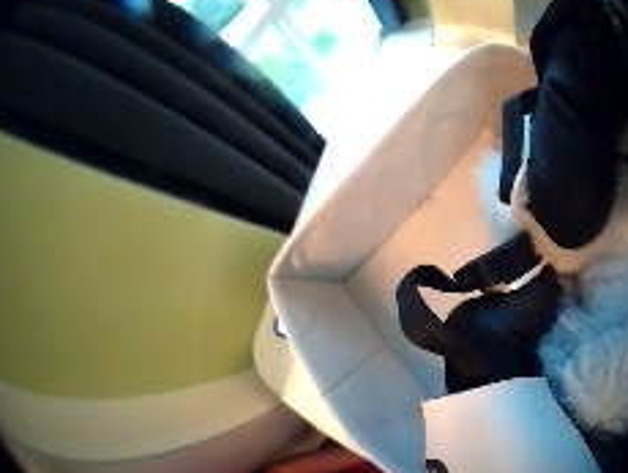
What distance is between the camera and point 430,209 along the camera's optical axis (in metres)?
0.269

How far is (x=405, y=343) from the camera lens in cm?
26.2

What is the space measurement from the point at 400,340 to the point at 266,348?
291 mm

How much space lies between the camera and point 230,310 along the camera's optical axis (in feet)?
1.223

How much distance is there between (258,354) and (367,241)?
36.4 centimetres

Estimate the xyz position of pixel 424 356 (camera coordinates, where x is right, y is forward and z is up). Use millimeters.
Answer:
(144, 241, -157)

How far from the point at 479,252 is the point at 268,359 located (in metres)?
0.430

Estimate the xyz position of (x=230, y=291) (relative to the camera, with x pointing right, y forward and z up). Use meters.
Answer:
(-0.148, 0.362, -0.102)

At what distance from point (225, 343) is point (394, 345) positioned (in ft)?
1.022

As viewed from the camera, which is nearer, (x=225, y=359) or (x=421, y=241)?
(x=421, y=241)

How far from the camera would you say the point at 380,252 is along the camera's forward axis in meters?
0.303

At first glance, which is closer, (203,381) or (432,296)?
(432,296)

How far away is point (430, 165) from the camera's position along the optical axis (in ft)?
0.766

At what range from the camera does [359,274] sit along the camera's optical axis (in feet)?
1.041

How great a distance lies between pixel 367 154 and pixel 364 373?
0.774 feet

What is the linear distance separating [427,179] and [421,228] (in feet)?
0.216

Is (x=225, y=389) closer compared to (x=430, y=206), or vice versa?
(x=430, y=206)

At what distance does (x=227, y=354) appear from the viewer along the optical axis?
39.5 cm

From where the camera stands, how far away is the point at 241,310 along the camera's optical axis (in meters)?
0.395

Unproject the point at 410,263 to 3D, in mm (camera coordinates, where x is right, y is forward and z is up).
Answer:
(130, 276, -39)

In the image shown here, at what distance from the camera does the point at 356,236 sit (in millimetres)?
265
